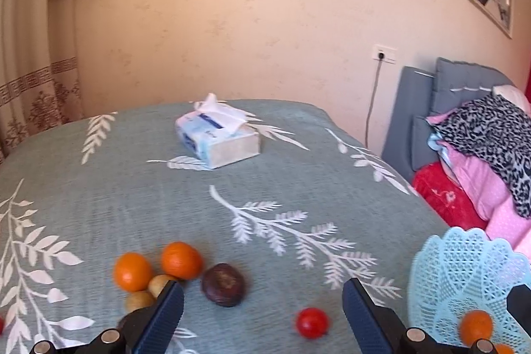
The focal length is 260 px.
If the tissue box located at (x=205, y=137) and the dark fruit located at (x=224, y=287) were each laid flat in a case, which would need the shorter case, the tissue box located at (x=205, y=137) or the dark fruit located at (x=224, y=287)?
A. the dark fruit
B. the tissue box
A.
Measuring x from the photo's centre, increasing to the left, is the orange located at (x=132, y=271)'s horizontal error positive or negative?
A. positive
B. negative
A.
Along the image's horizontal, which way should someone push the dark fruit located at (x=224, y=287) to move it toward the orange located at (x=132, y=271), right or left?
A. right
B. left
B.
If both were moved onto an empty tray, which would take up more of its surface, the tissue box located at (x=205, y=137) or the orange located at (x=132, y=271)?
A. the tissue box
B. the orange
A.
